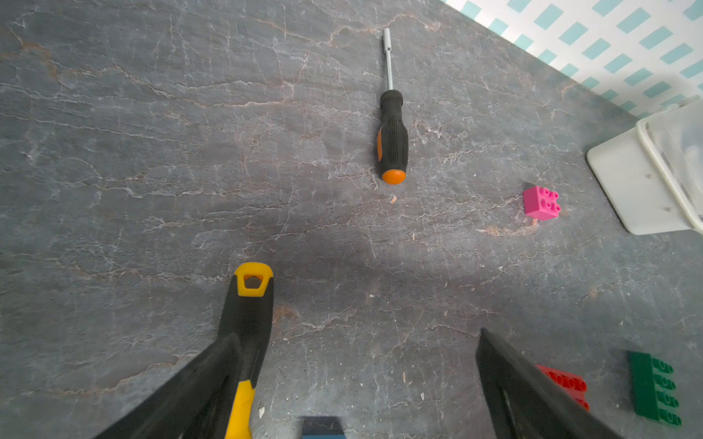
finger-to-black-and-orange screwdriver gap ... 18 cm
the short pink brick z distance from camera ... 29 cm
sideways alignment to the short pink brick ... right 23 cm
